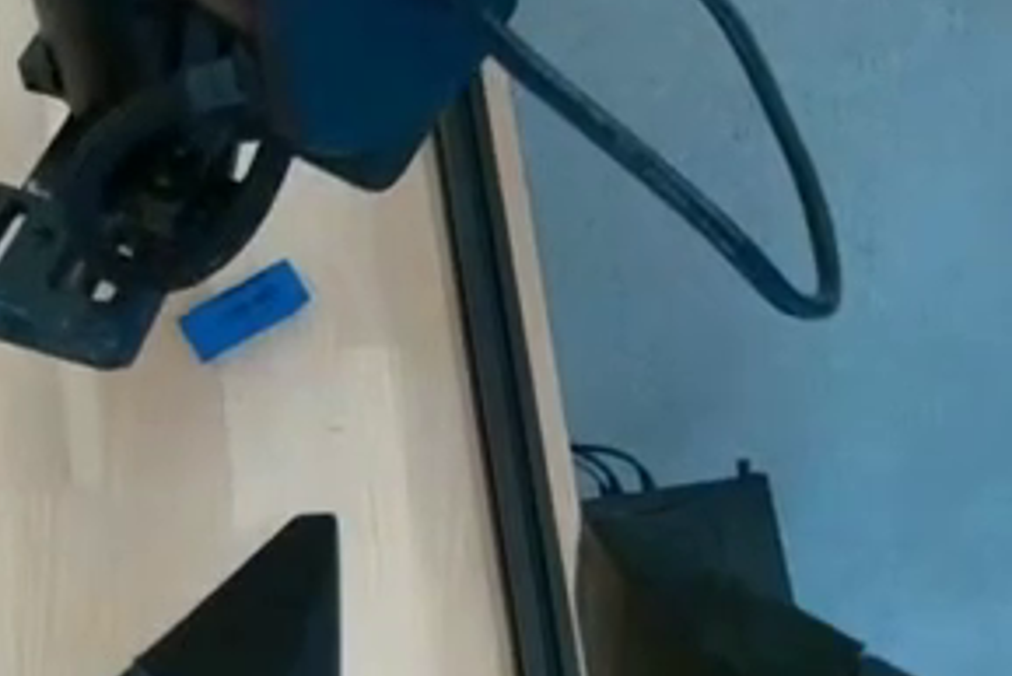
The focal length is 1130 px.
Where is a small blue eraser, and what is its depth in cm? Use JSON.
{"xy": [267, 295], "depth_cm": 44.7}
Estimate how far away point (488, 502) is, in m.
0.45
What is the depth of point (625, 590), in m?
0.09
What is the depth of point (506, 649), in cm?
43.9
